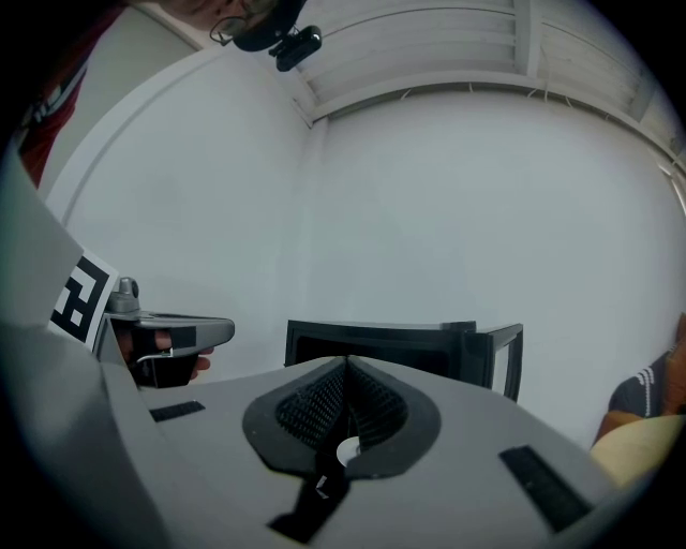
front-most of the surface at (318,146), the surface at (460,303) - The surface at (460,303)
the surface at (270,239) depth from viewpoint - 84 centimetres
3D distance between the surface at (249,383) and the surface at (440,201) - 87 centimetres
